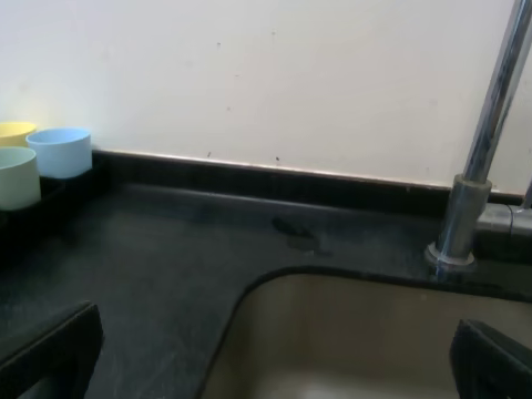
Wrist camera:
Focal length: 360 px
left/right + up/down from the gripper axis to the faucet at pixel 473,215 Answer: right: 20.2 cm and down: 11.5 cm
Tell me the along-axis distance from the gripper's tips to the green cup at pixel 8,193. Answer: approximately 27.8 cm
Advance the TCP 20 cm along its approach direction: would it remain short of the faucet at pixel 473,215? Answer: yes
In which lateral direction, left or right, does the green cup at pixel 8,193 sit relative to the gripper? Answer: left
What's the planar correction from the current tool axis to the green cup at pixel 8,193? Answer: left: 30.0 cm and down: 10.2 cm
